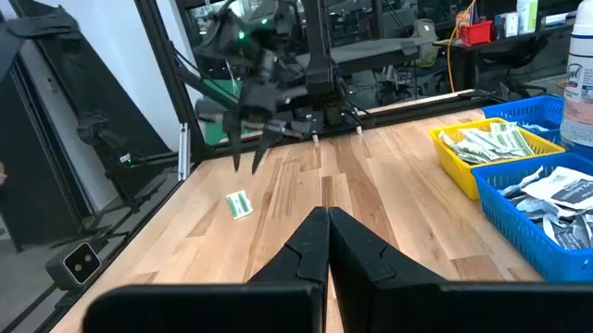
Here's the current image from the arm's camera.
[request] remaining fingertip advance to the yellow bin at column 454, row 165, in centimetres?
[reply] About 28.6 centimetres along the axis.
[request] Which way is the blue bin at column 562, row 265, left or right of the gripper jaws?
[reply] Going by the photo, right.
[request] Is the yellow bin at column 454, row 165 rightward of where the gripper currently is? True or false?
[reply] true
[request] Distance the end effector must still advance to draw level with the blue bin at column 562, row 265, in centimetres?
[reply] 9.1 centimetres.
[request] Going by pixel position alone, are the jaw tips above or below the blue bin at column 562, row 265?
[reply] The jaw tips appear above the blue bin at column 562, row 265 in the picture.
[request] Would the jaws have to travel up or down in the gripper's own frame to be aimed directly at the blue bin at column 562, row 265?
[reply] It's down.
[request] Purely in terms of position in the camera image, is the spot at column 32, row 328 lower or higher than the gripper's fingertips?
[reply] In the camera image, the spot at column 32, row 328 appears lower than the gripper's fingertips.
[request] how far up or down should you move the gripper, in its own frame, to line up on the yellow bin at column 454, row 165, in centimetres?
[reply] The gripper should go 8.5 centimetres down.
